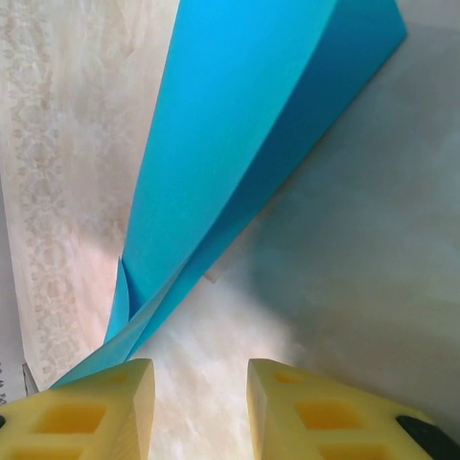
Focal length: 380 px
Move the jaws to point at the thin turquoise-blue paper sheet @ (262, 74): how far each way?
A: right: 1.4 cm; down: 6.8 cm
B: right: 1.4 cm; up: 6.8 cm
B
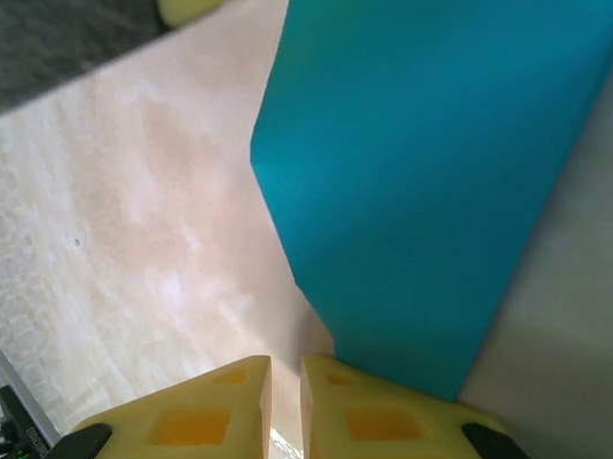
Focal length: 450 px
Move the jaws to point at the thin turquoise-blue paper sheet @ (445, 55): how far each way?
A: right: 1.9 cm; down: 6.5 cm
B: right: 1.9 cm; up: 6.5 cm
B
